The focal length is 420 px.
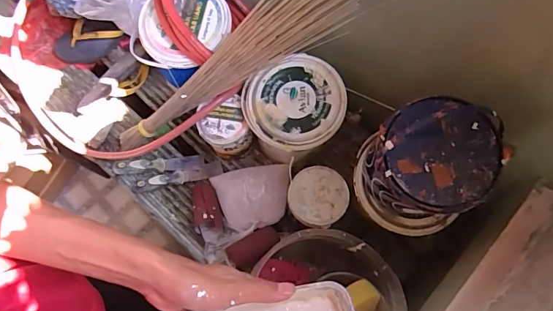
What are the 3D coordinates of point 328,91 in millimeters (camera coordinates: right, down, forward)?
(90, -118, 777)

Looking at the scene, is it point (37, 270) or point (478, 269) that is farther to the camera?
point (478, 269)

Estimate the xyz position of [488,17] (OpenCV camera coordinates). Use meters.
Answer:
(0.270, -0.179, 0.568)

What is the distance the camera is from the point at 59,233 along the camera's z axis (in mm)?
351

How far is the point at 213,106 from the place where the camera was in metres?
0.804

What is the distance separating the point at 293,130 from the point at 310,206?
140mm

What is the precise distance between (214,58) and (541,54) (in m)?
0.470

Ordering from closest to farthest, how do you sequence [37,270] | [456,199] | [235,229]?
[37,270]
[456,199]
[235,229]

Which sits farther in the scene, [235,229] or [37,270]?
[235,229]

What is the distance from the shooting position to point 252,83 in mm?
785

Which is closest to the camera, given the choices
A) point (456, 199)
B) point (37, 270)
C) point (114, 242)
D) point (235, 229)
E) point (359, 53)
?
point (114, 242)

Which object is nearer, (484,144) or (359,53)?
(484,144)

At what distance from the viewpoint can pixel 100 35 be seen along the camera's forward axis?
3.125ft

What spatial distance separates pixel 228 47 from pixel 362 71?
26.0 cm

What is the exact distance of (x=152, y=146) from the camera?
85.2 centimetres

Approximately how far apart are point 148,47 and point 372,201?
0.509m

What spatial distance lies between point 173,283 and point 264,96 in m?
0.479

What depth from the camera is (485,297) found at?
630 millimetres

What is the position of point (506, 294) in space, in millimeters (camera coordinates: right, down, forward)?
(310, 189, 603)

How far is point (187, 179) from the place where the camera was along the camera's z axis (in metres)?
0.922

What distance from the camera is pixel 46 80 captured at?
3.157ft

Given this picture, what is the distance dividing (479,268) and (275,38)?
466 mm

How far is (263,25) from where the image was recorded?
2.211 ft
